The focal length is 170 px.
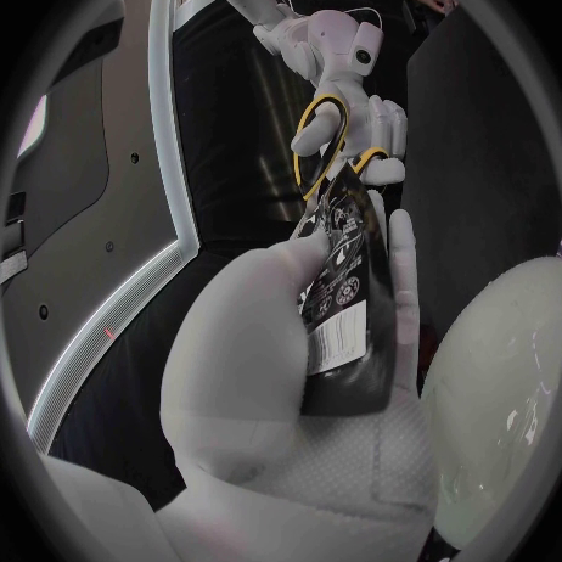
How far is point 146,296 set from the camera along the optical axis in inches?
42.53

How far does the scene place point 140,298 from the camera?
102.7cm

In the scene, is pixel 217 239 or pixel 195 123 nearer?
pixel 195 123

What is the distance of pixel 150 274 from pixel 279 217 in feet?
3.590

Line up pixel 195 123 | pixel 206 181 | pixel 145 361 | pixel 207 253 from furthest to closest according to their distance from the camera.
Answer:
pixel 207 253 > pixel 206 181 > pixel 195 123 > pixel 145 361

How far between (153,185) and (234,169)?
641 millimetres

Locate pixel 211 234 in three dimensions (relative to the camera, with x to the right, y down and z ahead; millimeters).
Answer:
(-651, -348, 1440)

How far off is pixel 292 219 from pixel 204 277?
75.3cm

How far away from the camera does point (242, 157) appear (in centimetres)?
99.7

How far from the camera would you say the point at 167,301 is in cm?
108.3

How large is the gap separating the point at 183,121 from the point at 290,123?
33.92 inches

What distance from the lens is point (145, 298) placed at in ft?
3.500

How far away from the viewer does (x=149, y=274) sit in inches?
43.01

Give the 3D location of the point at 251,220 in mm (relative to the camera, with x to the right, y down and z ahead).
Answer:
(-233, -374, 1241)

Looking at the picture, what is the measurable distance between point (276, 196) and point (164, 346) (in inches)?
40.82

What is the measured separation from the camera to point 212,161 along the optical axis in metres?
1.064

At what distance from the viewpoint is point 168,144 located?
952 mm

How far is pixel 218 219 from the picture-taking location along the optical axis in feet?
4.365

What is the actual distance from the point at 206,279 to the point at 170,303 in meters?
0.307

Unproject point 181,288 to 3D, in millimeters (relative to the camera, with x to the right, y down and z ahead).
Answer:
(-771, 49, 1159)

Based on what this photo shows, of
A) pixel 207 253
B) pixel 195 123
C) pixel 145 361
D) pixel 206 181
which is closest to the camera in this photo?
pixel 145 361

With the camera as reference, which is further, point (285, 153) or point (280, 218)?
point (280, 218)

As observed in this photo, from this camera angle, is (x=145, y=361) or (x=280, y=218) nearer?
(x=145, y=361)
